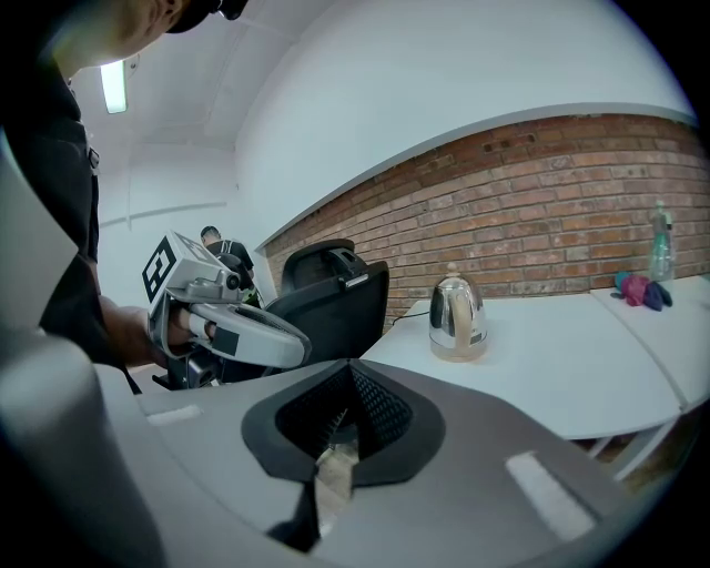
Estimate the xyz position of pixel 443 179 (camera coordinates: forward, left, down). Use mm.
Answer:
(623, -400, -424)

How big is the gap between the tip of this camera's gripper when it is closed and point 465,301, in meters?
0.37

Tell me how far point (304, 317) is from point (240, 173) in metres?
2.41

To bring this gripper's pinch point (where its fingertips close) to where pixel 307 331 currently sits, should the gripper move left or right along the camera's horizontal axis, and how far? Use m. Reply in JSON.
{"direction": "left", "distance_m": 0.114}

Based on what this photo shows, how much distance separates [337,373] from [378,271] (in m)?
0.53

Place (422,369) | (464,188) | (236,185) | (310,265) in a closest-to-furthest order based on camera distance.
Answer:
(422,369) < (310,265) < (464,188) < (236,185)

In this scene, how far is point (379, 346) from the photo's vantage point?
529mm

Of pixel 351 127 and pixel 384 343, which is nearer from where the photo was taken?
pixel 384 343

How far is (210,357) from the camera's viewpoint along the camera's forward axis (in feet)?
0.46

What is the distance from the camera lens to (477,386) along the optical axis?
26.6cm

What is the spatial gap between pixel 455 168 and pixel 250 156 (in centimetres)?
205.8

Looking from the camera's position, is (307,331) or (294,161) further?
(294,161)

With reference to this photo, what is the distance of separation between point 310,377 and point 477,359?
1.472 feet

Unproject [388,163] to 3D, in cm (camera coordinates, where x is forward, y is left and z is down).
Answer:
(67.7, -16.9, -51.5)

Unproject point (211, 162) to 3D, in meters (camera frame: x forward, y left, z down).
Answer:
(1.546, 1.833, -1.480)

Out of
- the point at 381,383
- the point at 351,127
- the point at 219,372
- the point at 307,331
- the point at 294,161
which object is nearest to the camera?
the point at 381,383

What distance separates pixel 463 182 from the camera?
0.57 meters

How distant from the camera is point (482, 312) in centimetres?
35.7

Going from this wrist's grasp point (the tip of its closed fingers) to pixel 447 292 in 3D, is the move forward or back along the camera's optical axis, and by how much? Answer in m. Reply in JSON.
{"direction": "forward", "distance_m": 0.271}

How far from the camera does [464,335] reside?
34.3 centimetres

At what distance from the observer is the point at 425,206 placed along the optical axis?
712 mm

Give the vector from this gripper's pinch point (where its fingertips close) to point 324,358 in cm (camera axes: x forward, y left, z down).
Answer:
(41.2, 8.4, 22.3)

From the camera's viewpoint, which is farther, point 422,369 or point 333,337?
point 333,337

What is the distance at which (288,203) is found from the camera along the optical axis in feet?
3.88

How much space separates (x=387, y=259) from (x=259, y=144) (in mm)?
1757

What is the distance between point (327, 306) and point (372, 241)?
0.60 metres

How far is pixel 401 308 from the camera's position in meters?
0.93
